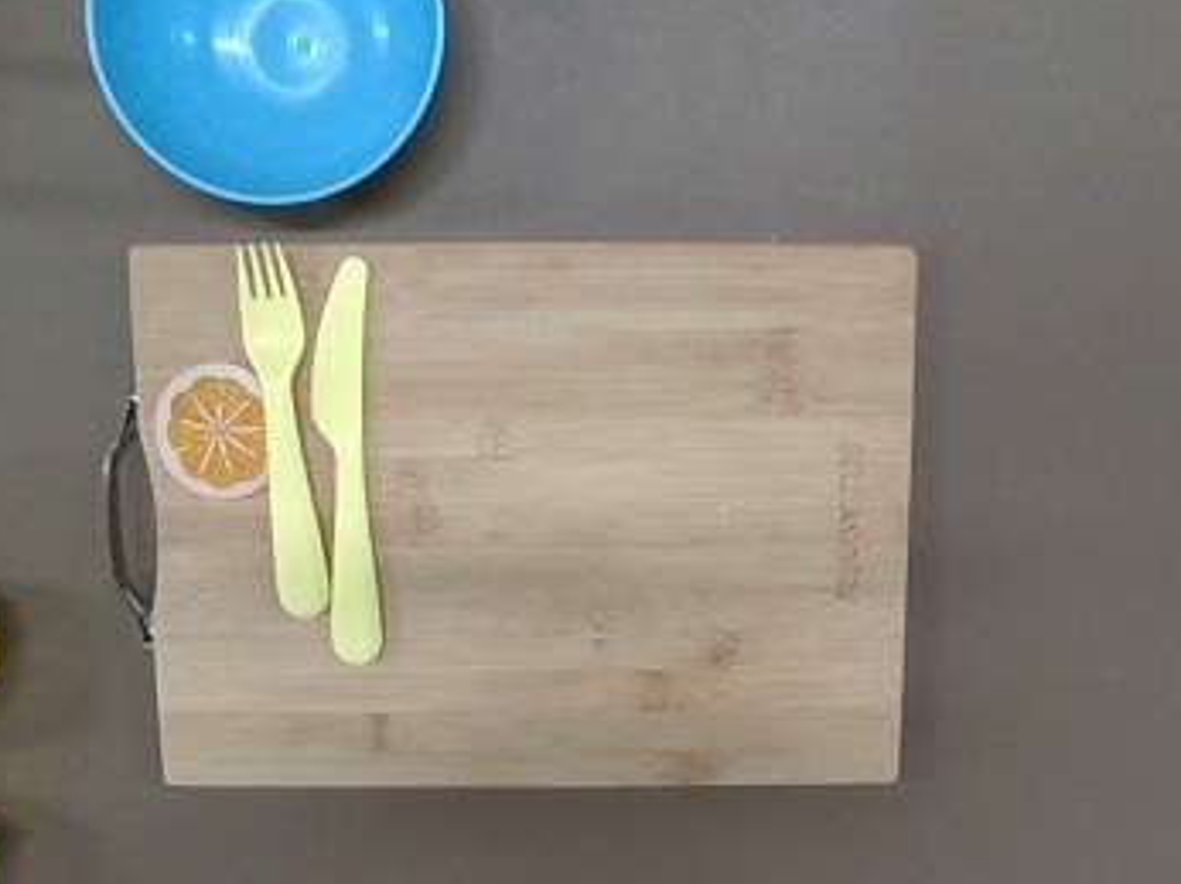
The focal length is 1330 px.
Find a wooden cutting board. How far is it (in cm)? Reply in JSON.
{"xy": [639, 448], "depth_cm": 56.2}
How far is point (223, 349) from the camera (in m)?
0.550
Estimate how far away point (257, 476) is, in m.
0.556
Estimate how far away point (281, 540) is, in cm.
56.0
